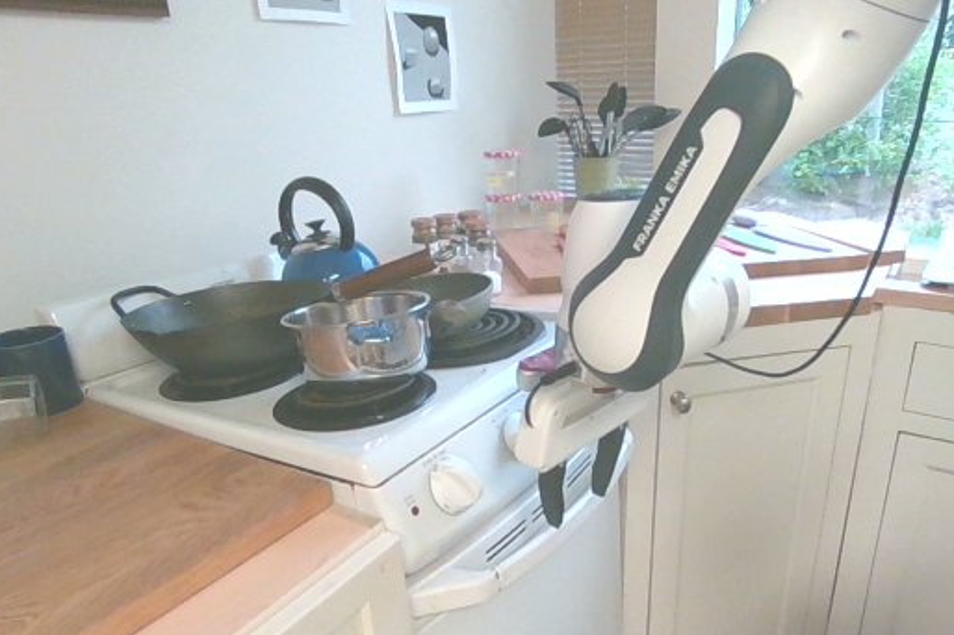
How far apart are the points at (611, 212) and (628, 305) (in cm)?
12.8
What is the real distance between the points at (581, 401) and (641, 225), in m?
0.23
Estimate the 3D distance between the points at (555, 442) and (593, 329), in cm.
17.0
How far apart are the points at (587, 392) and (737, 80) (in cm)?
32.5
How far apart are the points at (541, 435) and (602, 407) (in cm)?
9.4
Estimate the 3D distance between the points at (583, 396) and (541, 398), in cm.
5.3
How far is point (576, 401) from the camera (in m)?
0.71
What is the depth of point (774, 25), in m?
0.48
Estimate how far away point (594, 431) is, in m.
0.76
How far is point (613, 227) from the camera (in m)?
0.64
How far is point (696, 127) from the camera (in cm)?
49.6
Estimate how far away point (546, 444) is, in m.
0.69
